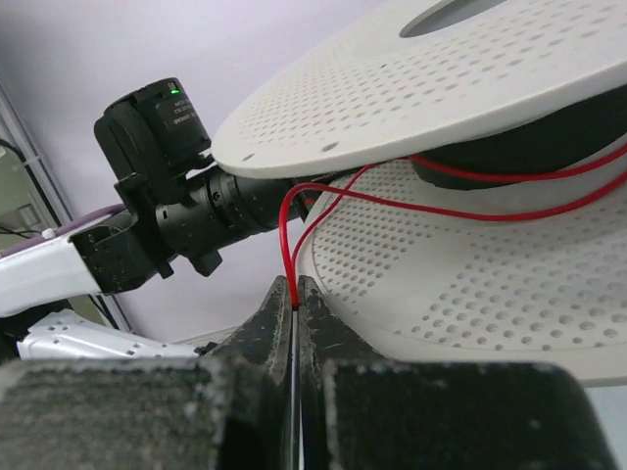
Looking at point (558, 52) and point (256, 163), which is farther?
point (256, 163)

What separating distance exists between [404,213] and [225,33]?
1.671 feet

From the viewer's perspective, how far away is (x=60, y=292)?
366mm

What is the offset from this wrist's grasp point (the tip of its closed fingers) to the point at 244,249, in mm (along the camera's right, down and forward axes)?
(-109, 6, 548)

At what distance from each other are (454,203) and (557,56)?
0.288 ft

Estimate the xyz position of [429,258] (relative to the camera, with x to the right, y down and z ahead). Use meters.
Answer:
(0.040, 0.008, 0.146)

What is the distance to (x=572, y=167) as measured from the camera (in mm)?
133

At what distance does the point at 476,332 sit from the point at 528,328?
1.2 centimetres

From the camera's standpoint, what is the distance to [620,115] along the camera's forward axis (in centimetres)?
12.6

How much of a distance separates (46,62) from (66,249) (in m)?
0.399

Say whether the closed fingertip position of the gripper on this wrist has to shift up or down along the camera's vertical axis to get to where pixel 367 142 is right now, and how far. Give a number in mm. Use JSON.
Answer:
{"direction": "up", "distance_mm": 36}

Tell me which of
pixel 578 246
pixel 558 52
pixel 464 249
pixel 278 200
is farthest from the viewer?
pixel 278 200

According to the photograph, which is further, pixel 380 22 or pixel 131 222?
pixel 131 222

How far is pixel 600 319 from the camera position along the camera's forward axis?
0.099 metres

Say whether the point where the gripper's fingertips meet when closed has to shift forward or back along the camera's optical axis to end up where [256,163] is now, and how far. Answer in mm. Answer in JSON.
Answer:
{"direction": "back", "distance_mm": 43}

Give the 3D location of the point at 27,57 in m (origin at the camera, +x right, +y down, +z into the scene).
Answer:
(-0.406, -0.253, 0.578)

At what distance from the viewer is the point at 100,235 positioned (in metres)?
0.317

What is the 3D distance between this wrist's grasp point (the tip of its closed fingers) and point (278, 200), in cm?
12.3

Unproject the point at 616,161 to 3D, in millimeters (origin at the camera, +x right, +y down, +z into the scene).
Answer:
(91, -22, 130)

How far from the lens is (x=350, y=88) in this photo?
12.0cm

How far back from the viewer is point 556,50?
0.075 m

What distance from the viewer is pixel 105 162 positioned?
0.634 meters

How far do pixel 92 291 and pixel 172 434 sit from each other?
1.188 feet

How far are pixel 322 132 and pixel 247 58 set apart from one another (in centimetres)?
54.4

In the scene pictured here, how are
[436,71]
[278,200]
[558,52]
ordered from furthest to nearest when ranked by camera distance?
[278,200]
[436,71]
[558,52]

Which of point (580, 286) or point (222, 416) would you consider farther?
point (580, 286)

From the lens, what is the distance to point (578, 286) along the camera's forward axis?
10.9 centimetres
